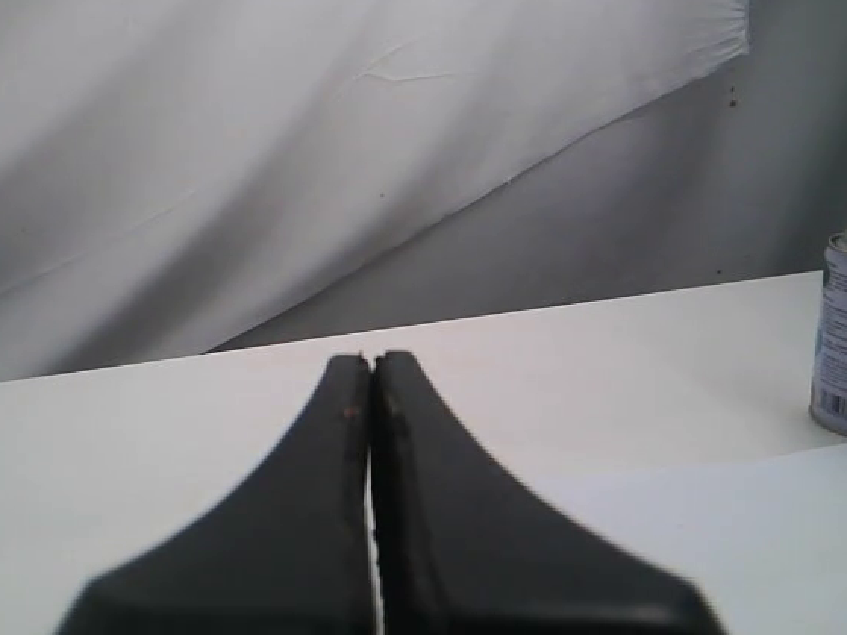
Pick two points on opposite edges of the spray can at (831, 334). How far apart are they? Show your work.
Actual span: about 13.5 cm
Edge pixels: (831, 238), (831, 431)
Apparent span = 431 - 238 = 193 px
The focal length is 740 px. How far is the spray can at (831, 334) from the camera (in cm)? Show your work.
Distance = focal length * actual span / apparent span = 740 * 13.5 / 193 = 51.8 cm
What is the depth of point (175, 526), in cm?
48.8
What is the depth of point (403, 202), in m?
0.939
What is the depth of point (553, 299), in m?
1.076
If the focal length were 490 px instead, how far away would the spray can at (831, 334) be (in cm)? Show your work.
Distance = focal length * actual span / apparent span = 490 * 13.5 / 193 = 34.3 cm
